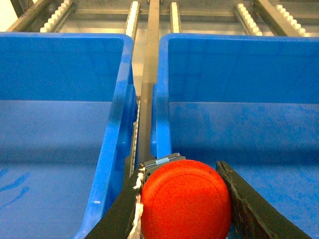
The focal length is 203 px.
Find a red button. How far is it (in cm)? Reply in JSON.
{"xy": [185, 201], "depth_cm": 7.7}
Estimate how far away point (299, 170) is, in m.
0.374
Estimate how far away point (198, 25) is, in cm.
88.3
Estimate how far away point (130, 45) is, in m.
0.322
